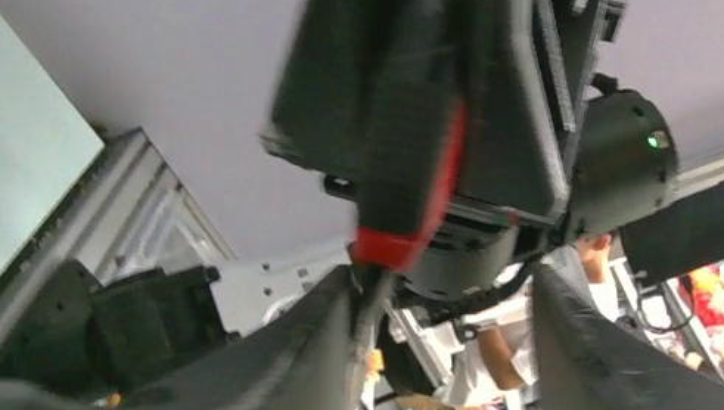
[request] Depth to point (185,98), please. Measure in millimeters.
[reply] 721
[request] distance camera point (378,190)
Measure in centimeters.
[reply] 12.0
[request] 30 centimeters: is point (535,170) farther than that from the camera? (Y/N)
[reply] N
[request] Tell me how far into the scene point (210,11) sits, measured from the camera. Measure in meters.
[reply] 0.665
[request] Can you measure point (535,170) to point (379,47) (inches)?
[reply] 1.6
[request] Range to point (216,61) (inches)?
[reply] 27.3
